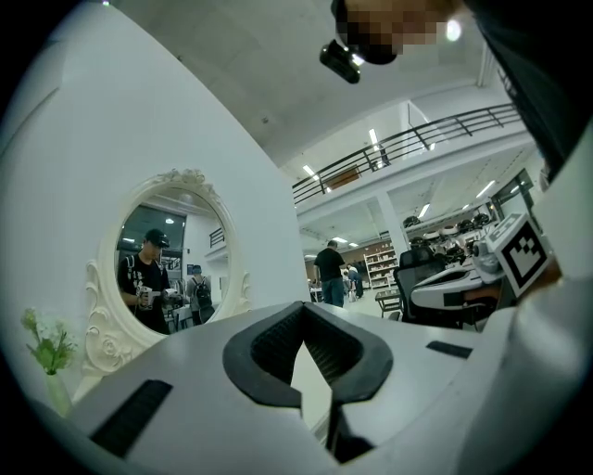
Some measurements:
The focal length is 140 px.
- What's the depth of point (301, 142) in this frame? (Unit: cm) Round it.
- 405 centimeters.
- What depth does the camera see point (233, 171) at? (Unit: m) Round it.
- 0.72 meters.
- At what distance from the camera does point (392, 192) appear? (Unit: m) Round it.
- 2.53 meters.
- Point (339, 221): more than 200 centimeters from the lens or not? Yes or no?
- Yes.
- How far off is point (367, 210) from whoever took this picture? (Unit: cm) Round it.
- 325 centimeters.
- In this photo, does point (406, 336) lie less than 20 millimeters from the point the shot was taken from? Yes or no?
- No.
